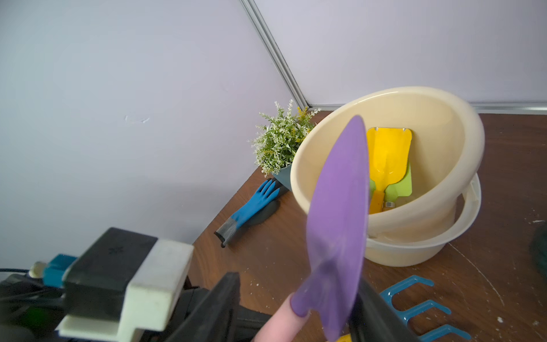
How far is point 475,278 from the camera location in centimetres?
23.9

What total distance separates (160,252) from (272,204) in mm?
446

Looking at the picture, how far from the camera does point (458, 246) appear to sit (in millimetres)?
270

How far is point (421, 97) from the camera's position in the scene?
0.233 m

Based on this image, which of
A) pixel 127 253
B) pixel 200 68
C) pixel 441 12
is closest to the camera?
pixel 127 253

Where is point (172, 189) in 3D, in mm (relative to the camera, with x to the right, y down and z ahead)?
(-320, 55, 637)

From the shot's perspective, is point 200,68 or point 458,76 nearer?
point 458,76

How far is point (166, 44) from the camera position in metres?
0.536

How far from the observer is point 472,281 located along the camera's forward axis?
0.240 metres

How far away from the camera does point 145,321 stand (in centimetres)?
10.1

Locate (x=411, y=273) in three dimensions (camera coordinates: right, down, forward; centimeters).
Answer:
(21.0, 14.6, 28.4)

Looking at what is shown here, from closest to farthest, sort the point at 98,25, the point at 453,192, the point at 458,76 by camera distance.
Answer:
the point at 453,192, the point at 458,76, the point at 98,25

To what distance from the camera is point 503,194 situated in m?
0.276

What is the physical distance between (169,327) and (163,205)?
1.839 ft

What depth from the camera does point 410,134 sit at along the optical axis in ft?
0.889

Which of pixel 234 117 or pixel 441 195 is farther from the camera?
pixel 234 117

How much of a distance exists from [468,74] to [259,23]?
574 mm

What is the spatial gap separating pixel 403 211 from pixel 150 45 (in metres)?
0.652

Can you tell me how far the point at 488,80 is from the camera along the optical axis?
34.5cm

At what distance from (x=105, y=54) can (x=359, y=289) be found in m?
0.665

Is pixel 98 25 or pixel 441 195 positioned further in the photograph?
pixel 98 25

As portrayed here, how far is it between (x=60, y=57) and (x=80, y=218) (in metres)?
0.363

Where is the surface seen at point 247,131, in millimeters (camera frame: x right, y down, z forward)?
(-93, -138, 724)
